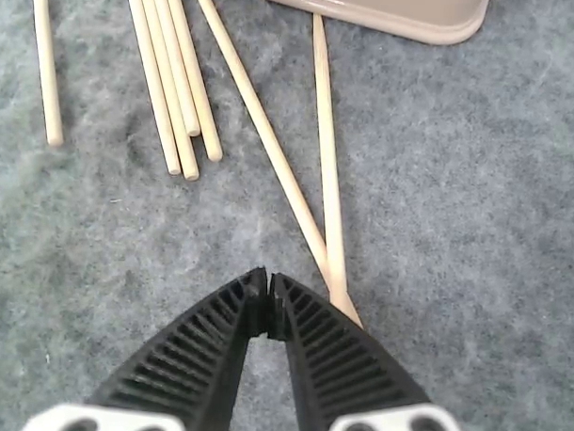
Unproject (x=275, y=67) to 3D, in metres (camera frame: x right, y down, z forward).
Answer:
(-0.005, -0.062, 0.179)

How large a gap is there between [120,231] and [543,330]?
15.4cm

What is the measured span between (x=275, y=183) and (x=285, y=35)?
6.8 cm

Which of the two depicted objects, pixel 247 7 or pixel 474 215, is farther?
pixel 247 7

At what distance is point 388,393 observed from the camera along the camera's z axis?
0.085 meters

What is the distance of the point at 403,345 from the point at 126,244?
4.18 inches

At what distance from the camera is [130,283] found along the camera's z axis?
156mm

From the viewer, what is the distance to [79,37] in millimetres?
190

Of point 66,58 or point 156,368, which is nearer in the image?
point 156,368

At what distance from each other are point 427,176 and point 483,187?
0.021 meters

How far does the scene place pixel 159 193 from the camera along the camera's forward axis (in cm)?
16.6

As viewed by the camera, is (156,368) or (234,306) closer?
(156,368)

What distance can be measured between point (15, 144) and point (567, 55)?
22.9 cm

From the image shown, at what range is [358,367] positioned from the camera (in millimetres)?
91

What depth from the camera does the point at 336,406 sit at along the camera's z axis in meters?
0.082

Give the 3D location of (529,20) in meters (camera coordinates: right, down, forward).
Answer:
(0.103, -0.083, 0.178)

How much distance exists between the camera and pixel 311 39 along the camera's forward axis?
182mm

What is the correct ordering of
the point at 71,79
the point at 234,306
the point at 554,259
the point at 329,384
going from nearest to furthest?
the point at 329,384
the point at 234,306
the point at 554,259
the point at 71,79

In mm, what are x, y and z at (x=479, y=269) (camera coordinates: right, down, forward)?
(68, 19, 149)

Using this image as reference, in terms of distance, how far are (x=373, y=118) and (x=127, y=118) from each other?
0.100 meters

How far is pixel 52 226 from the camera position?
16.5 cm

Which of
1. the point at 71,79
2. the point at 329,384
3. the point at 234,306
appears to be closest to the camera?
the point at 329,384

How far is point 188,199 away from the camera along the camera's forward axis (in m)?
0.164
